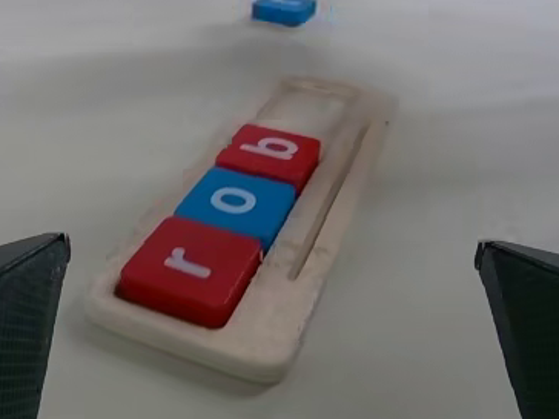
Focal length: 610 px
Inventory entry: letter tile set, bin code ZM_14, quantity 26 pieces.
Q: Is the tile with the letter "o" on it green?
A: No, it's blue.
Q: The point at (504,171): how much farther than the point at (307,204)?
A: 34 mm
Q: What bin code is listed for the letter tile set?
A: ZM_14
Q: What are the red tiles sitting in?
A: A light wooden tray
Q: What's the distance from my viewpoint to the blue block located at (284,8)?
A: 361 mm
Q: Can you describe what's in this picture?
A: A light wooden tray holding two red tiles and a blue one with white letters lies on a pale surface, with another blue piece beyond it and dark gripper fingers at the sides.
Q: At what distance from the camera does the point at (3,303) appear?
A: 71 mm
